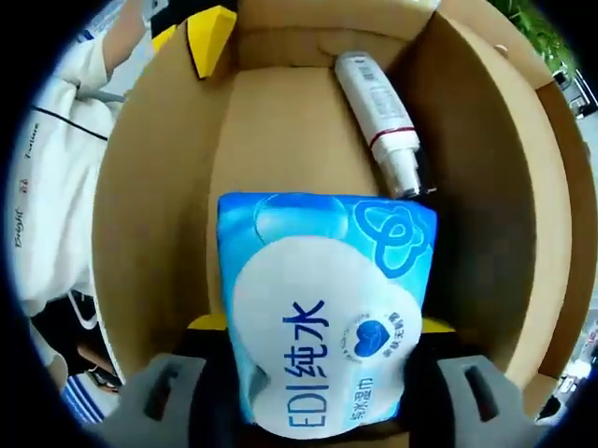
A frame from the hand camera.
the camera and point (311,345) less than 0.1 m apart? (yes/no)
yes
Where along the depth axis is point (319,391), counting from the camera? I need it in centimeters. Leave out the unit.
5.7
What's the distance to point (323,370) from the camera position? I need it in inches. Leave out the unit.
2.3
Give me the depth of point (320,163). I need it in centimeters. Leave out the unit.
12.5
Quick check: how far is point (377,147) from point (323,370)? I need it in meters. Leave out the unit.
0.116
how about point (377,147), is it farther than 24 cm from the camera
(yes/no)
no
